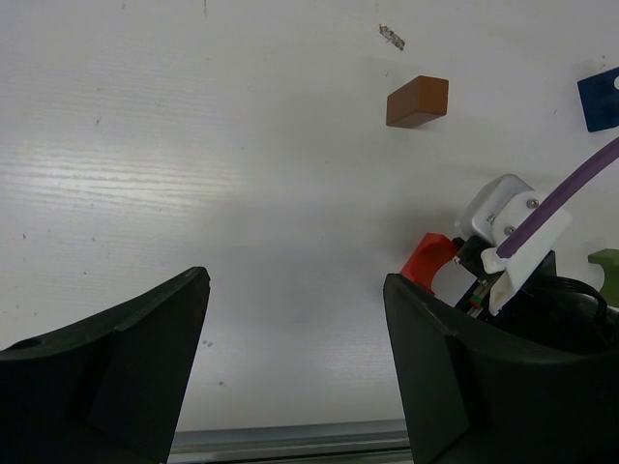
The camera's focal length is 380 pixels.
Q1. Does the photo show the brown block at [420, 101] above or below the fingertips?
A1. above

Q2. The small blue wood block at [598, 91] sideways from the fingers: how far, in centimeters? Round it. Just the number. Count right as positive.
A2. +31

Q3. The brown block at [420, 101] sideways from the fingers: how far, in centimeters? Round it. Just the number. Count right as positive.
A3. +10

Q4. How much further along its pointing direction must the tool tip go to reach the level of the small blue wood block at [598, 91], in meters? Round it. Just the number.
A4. 0.30

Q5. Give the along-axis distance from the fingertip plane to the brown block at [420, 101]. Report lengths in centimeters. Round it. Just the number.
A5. 20

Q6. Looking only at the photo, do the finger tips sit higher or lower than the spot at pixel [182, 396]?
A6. higher

